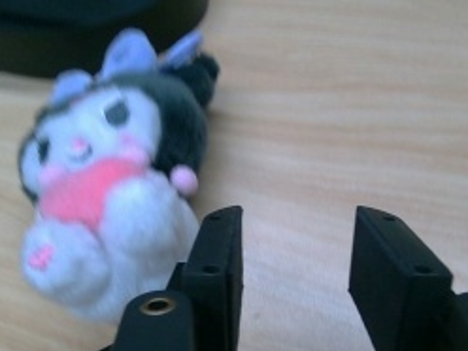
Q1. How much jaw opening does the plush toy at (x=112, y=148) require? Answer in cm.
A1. I'd put it at 6.7 cm.

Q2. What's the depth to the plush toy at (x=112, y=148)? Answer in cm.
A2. I'd estimate 13.7 cm.

